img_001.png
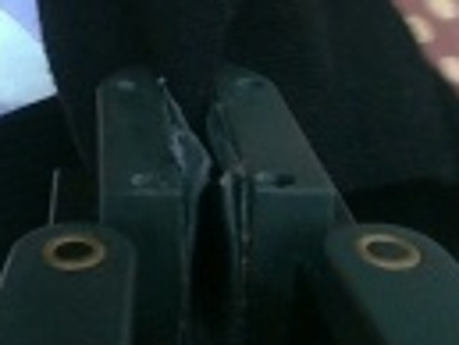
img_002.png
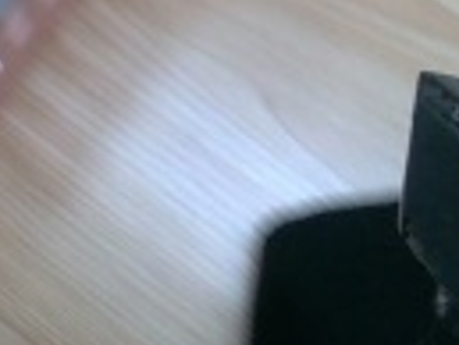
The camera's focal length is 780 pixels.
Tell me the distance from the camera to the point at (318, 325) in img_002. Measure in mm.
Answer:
225
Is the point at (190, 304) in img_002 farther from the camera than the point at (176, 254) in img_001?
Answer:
Yes
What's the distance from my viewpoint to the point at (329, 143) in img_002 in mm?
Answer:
237
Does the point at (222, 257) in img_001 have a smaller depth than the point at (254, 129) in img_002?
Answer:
Yes
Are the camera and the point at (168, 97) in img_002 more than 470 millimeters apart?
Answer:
No
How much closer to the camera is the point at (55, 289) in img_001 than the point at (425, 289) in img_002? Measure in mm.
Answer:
164
